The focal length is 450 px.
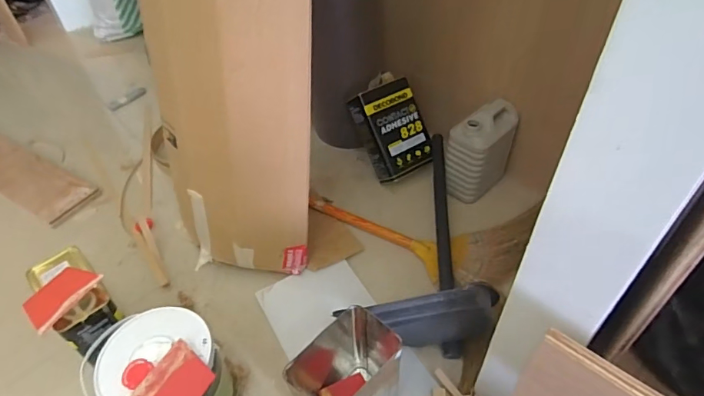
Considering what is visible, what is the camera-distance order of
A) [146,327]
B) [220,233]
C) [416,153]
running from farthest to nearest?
[416,153] → [220,233] → [146,327]

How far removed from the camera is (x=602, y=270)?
47.6 centimetres

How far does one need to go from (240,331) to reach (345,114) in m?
0.646

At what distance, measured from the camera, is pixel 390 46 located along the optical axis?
139.2cm

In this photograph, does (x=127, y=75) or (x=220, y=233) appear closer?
(x=220, y=233)

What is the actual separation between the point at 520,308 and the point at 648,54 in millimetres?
369

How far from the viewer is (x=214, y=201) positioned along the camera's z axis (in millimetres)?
956

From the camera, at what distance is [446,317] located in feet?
2.768

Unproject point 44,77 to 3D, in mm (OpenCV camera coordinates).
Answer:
(-1404, -551, 2061)

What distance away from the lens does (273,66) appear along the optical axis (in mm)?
757

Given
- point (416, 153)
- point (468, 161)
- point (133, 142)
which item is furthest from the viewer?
point (133, 142)

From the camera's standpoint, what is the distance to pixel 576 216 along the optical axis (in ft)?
1.532

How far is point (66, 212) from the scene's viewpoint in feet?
3.999

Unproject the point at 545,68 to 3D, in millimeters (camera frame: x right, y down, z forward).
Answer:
(431, -288, 996)

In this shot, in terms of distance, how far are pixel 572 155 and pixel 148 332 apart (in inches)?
26.20

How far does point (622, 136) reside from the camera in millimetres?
388

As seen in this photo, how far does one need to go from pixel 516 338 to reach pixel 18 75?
2.284m

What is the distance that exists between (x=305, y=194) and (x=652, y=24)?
682 mm

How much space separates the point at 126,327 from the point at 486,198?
2.828 feet

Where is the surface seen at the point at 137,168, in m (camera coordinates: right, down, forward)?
(-0.641, -0.087, 1.350)

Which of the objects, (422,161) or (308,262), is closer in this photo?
(308,262)

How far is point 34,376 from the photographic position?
906mm

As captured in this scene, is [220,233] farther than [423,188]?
No
